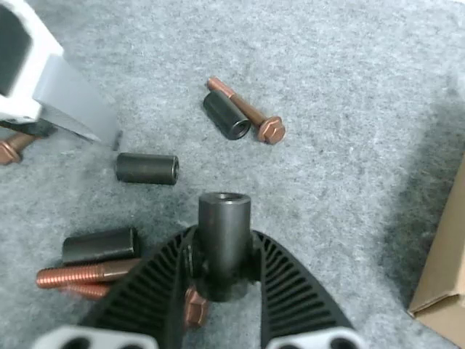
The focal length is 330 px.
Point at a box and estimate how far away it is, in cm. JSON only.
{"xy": [438, 302], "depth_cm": 14.1}
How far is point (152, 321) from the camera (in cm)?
8.2
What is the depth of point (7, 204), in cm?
18.4
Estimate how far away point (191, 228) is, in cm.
12.6
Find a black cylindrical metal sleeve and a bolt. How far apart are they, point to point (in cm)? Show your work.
Black cylindrical metal sleeve: at (233, 123), depth ~ 20.7 cm
Bolt: at (272, 130), depth ~ 20.8 cm
Gap across the image ~ 2.5 cm
Depth gap = 20.8 - 20.7 = 0.1 cm
Straight-line distance = sqrt(gap across the image**2 + depth gap**2) = sqrt(2.5**2 + 0.1**2) = 2.5 cm
